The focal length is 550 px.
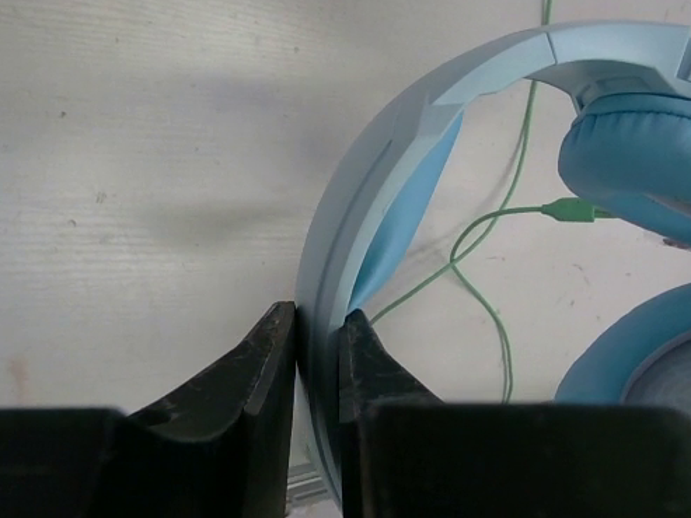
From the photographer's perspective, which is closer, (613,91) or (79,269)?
(613,91)

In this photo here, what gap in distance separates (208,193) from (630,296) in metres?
0.469

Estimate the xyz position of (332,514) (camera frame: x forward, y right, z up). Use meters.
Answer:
(0.449, -0.010, -0.209)

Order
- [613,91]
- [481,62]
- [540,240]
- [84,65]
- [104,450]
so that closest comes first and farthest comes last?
[104,450] < [481,62] < [613,91] < [84,65] < [540,240]

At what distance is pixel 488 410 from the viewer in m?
0.036

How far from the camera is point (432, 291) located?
43.4cm

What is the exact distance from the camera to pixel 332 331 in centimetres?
12.4

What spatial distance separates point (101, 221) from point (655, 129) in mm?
261

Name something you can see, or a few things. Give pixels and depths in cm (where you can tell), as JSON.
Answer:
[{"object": "headband", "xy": [365, 179], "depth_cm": 12.6}, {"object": "thin green cord", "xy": [501, 212]}]

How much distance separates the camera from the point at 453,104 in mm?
128

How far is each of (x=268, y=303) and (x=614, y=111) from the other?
9.98 inches

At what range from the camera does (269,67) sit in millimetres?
316

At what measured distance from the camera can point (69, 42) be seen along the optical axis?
26.2 centimetres

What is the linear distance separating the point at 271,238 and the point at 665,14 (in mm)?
407

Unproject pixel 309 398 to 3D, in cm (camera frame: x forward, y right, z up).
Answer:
(13.4, -0.9, -3.4)

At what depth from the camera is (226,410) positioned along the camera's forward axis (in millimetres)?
77

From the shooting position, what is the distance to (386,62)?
0.354 m

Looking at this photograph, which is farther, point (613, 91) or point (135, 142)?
point (135, 142)
